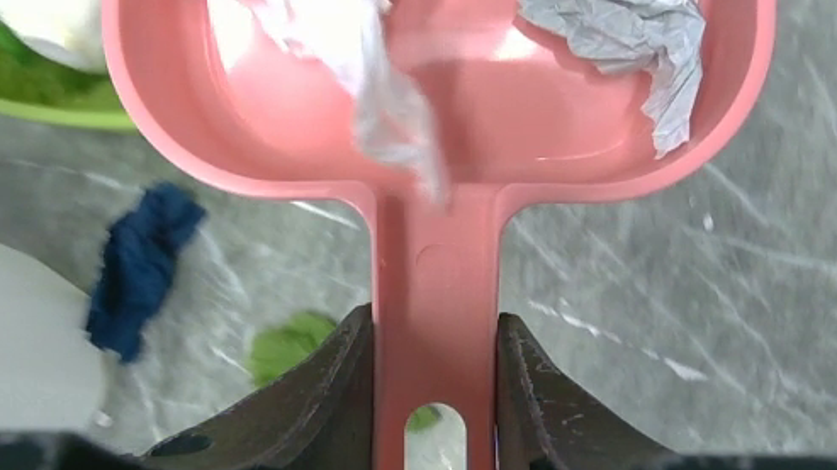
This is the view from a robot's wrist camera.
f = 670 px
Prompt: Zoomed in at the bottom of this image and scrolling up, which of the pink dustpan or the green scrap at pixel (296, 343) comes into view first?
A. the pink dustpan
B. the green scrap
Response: B

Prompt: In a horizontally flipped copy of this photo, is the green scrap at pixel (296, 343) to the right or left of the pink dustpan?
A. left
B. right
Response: B

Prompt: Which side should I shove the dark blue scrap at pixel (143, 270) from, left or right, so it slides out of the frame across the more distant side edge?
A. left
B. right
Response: A

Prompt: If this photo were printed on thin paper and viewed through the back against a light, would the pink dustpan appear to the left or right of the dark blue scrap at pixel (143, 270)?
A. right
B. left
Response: B

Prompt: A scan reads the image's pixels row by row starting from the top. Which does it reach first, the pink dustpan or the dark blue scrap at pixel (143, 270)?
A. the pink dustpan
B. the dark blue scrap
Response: A

